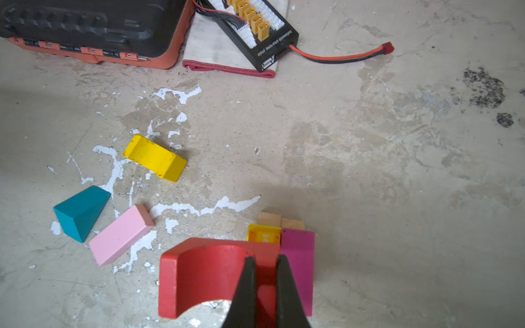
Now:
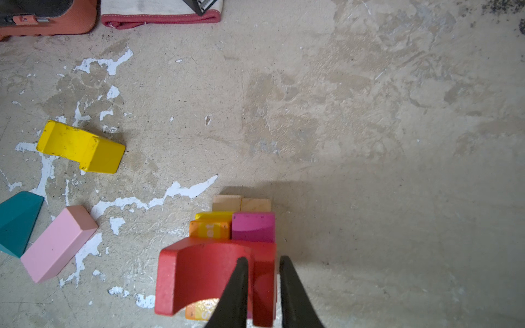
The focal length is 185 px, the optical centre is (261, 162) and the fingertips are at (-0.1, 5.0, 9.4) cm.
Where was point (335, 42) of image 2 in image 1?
[361, 108]
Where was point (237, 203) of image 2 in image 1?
[278, 221]
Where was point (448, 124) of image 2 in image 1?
[444, 182]
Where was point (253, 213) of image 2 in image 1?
[298, 231]
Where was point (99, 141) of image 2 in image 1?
[175, 156]
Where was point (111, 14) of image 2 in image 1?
[191, 60]
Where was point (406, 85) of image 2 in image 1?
[413, 148]
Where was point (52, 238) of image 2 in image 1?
[118, 229]
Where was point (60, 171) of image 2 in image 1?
[128, 173]
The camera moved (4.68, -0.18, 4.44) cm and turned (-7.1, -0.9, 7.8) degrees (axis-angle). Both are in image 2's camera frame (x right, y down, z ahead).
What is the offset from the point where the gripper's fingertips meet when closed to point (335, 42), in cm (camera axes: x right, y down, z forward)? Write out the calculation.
Same point in image 1: (361, 108)
Lens distortion: small
Without the rotation = (361, 108) rotated by (7.1, 0.9, -7.8) degrees = (360, 67)
Parallax in x = 360 - 335 = 25 px
Pixels from centre = 360 - 261 = 99 px
Depth = (focal length * move right - pixels from centre * move ahead) / parallax = (185 * 4.68 - 99 * 4.44) / 25 = (865.8 - 439.56) / 25 = 426.24 / 25 = 17.0 cm
Right of the camera: about 6.8 cm
Down from the camera: about -10.3 cm
Offset = (right, down, depth) - fingertips = (6.8, -10.3, 17.0) - (-0.1, 5.0, 9.4) = (6.9, -15.3, 7.6) cm
Would the fingertips close on that exact spot? no
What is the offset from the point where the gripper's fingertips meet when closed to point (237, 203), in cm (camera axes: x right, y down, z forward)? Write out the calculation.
Same point in image 1: (278, 221)
Lens distortion: small
Without the rotation = (278, 221) rotated by (7.1, 0.9, -7.8) degrees = (286, 194)
Parallax in x = 286 - 237 = 49 px
Pixels from centre = 286 - 261 = 25 px
Depth = (focal length * move right - pixels from centre * move ahead) / parallax = (185 * 4.68 - 25 * 4.44) / 49 = (865.8 - 111) / 49 = 754.8 / 49 = 15.4 cm
Right of the camera: about -2.1 cm
Down from the camera: about 3.2 cm
Offset = (right, down, depth) - fingertips = (-2.1, 3.2, 15.4) - (-0.1, 5.0, 9.4) = (-2.0, -1.8, 6.0) cm
Would the fingertips close on that exact spot? no
